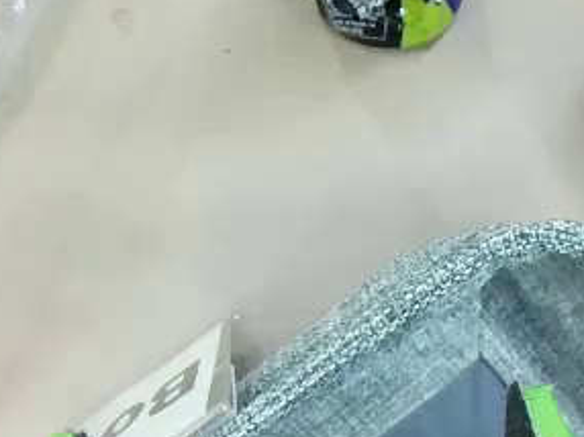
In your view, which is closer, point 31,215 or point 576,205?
point 576,205

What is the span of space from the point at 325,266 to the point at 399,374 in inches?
1.72

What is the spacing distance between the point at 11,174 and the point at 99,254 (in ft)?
0.158

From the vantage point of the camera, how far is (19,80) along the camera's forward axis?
0.272 meters

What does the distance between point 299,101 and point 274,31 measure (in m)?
0.028

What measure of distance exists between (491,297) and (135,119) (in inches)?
5.43

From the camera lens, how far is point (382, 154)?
250 millimetres

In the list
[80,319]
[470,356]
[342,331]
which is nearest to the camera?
[342,331]

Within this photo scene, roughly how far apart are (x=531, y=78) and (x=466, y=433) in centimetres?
12.3

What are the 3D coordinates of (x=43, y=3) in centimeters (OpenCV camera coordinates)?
(-9.6, -8.4, 27.0)

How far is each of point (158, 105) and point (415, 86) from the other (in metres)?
0.091

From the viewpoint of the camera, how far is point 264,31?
26.0 centimetres

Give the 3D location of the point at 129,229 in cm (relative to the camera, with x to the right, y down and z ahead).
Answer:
(-5.7, 0.4, 25.8)

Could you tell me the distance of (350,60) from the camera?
25.5cm

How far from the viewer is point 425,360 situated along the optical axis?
23.3 centimetres

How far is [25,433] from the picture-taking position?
25.5cm

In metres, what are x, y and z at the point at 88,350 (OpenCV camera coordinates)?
(-0.072, 0.047, 0.255)

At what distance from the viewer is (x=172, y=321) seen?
0.252 metres

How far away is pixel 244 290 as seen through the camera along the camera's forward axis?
25.1 cm

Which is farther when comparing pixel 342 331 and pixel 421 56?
pixel 421 56

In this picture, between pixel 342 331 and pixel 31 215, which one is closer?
pixel 342 331

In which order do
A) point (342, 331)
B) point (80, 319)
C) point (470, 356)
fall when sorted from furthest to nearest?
point (80, 319), point (470, 356), point (342, 331)

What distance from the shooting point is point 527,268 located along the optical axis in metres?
0.189
